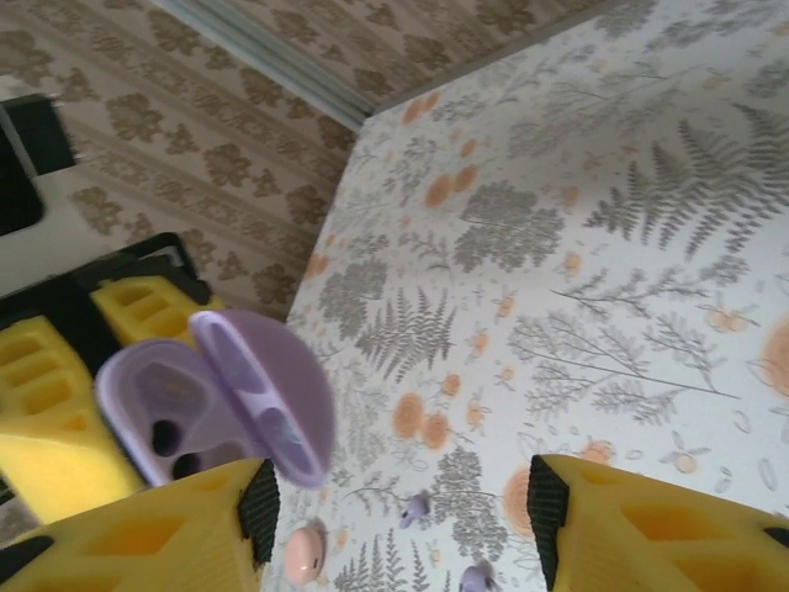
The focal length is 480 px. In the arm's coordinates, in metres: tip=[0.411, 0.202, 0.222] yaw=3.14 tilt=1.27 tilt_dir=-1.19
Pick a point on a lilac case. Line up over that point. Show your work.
Lilac case: at (190, 412)
Where the gripper would land: (783, 569)
Gap right in the picture ~ -0.037 m
Gap up in the picture ~ 0.018 m
Picture right, in the arm's axes = (cos(yaw), sin(yaw)) = (cos(3.14), sin(3.14)) = (-1.000, 0.002)
Picture up, in the arm's axes = (-sin(yaw), cos(yaw)) = (-0.002, -1.000)
Move = gap right * picture right + gap up * picture up = -0.037 * (-1.000, 0.002) + 0.018 * (-0.002, -1.000) = (0.037, -0.018) m
Goal = tip + move = (0.411, 0.202) + (0.037, -0.018) = (0.448, 0.184) m
Length of the move = sqrt(0.037**2 + (-0.018)**2) = 0.041 m
Lined up to begin with (within 0.02 m)? 0.041 >= 0.02, so no
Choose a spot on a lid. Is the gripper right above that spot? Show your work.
Lid: at (273, 375)
Where the gripper would land: (783, 569)
Gap right in the picture ~ -0.015 m
Gap up in the picture ~ 0.022 m
Picture right, in the arm's axes = (cos(yaw), sin(yaw)) = (cos(3.14), sin(3.14)) = (-1.000, 0.002)
Picture up, in the arm's axes = (-sin(yaw), cos(yaw)) = (-0.002, -1.000)
Move = gap right * picture right + gap up * picture up = -0.015 * (-1.000, 0.002) + 0.022 * (-0.002, -1.000) = (0.015, -0.022) m
Goal = tip + move = (0.411, 0.202) + (0.015, -0.022) = (0.426, 0.180) m
Length of the move = sqrt(0.015**2 + (-0.022)**2) = 0.027 m
Lined up (within 0.02 m)? 0.027 >= 0.02, so no
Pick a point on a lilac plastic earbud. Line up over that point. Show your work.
Lilac plastic earbud: at (417, 506)
Where the gripper would land: (783, 569)
Gap right in the picture ~ -0.221 m
Gap up in the picture ~ 0.068 m
Picture right, in the arm's axes = (cos(yaw), sin(yaw)) = (cos(3.14), sin(3.14)) = (-1.000, 0.002)
Picture up, in the arm's axes = (-sin(yaw), cos(yaw)) = (-0.002, -1.000)
Move = gap right * picture right + gap up * picture up = -0.221 * (-1.000, 0.002) + 0.068 * (-0.002, -1.000) = (0.221, -0.068) m
Goal = tip + move = (0.411, 0.202) + (0.221, -0.068) = (0.632, 0.134) m
Length of the move = sqrt(0.221**2 + (-0.068)**2) = 0.231 m
Lined up to begin with (within 0.02 m)? 0.231 >= 0.02, so no
